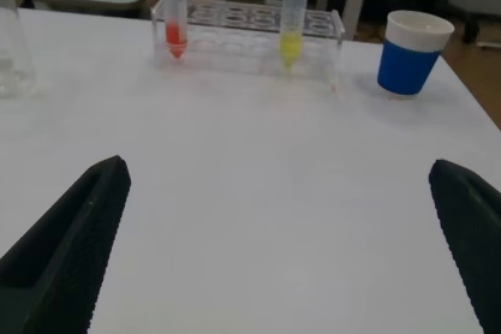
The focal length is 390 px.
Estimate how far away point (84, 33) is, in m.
0.583
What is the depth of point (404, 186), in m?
0.378
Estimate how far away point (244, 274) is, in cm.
28.9
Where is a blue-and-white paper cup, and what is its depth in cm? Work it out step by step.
Pixel: (419, 31)
Endpoints: (408, 95), (422, 13)
Span in pixels = sqrt((422 - 408)^2 + (95 - 13)^2) = 83 px
Actual span: about 10.0 cm
Distance = focal length * actual span / span in pixels = 390 * 10.0 / 83 = 47.0 cm
